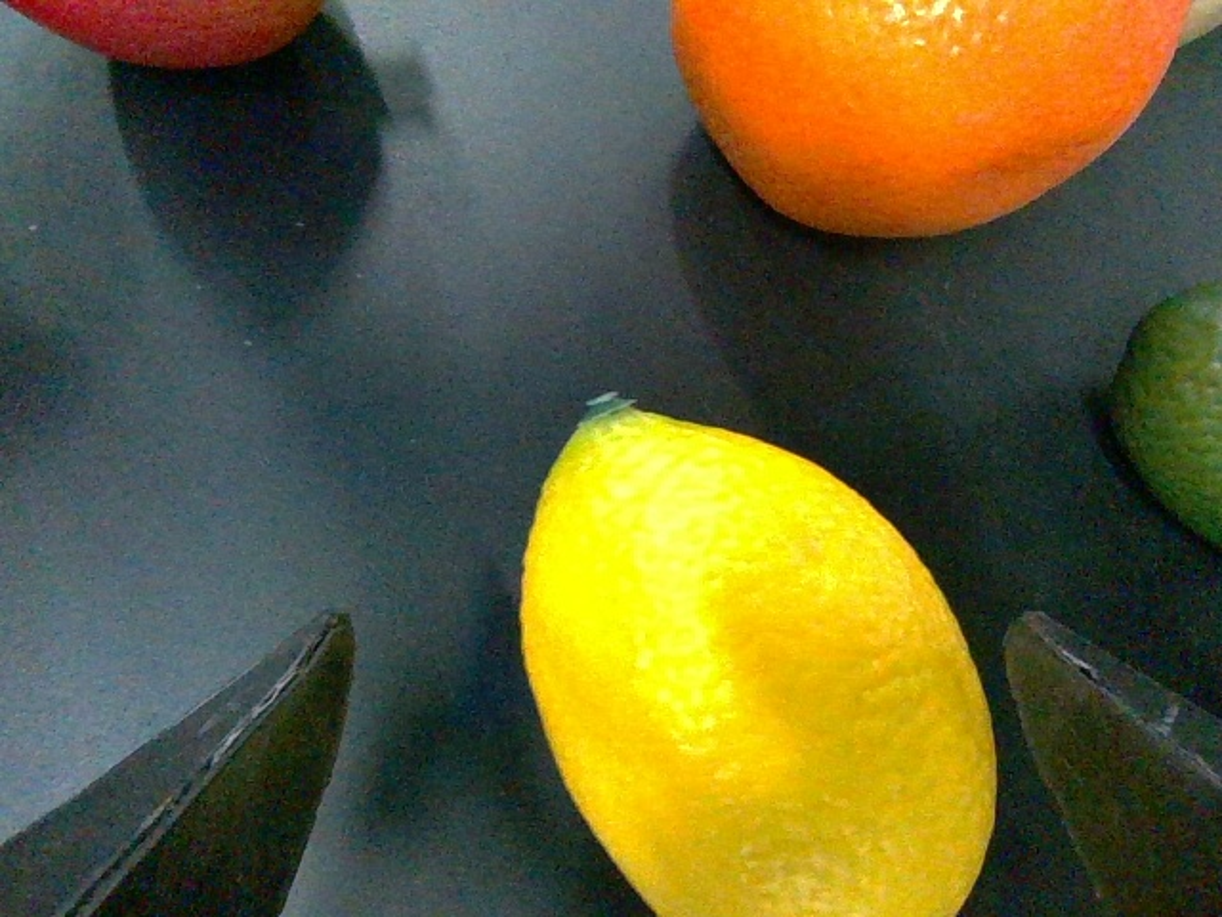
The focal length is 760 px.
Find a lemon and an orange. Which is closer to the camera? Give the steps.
Lemon: pixel (753, 669), depth ≈ 8.8 cm
Orange: pixel (917, 96), depth ≈ 12.0 cm
Comparison: 8.8 < 12.0
Answer: lemon
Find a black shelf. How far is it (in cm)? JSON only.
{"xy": [230, 383], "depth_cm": 15.7}
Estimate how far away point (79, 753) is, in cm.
13.4
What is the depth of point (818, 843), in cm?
8.5
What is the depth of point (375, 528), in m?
0.15
